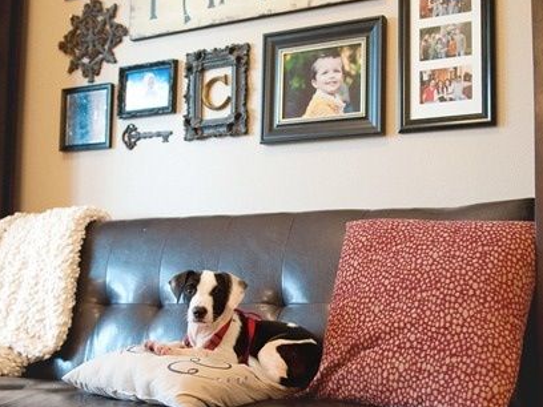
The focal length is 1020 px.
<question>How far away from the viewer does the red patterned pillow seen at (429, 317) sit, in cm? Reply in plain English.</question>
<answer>The distance between the lens and the red patterned pillow seen at (429, 317) is 215 cm.</answer>
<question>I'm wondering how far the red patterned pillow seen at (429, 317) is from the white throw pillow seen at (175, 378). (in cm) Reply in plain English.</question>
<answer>The distance of the white throw pillow seen at (175, 378) from the red patterned pillow seen at (429, 317) is about 55 cm.</answer>
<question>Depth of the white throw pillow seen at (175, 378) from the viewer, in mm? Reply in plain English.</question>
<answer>From where the picture was taken, the white throw pillow seen at (175, 378) is about 2178 mm away.</answer>
